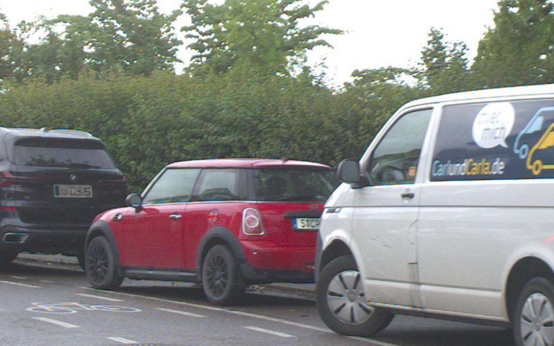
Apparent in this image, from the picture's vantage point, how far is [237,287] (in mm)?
18853

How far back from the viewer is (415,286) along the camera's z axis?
14916 millimetres

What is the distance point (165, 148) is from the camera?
2806cm

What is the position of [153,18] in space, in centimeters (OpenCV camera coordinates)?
(-228, -283, 3616)

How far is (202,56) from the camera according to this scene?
36929 mm

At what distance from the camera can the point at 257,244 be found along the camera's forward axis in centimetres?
1865

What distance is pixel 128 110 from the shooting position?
29.3 meters

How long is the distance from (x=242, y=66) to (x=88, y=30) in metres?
6.00

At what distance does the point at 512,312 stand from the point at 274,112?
41.1ft

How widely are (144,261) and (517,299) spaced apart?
7594 millimetres

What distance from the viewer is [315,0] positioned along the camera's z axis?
1446 inches

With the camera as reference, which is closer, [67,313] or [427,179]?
[427,179]

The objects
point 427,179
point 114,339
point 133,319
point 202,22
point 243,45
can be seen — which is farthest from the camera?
point 202,22

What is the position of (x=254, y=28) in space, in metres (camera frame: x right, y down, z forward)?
(-0.35, -2.22, 30.55)

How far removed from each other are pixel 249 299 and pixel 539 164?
585cm

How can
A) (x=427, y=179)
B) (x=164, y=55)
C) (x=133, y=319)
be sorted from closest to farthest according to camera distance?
(x=427, y=179) → (x=133, y=319) → (x=164, y=55)

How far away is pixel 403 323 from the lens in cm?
1532

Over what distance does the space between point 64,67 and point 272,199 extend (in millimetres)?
17901

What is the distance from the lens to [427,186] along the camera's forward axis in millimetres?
14876

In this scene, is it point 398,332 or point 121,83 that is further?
point 121,83

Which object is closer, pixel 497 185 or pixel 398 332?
pixel 497 185

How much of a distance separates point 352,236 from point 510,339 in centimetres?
232

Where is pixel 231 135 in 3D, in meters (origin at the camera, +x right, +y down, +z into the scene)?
(-0.61, -0.50, 26.38)
